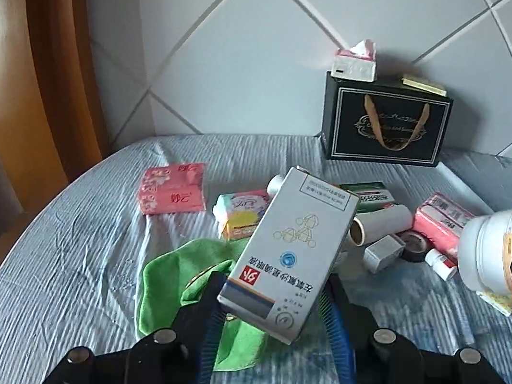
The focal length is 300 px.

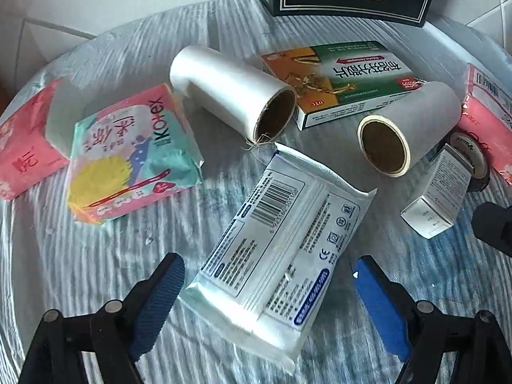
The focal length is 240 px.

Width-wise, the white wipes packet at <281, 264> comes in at 60 mm.
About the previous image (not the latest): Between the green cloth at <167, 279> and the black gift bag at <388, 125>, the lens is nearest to the green cloth.
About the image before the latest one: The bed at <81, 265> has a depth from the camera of 388 mm.
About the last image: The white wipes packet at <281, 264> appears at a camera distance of 115 mm.
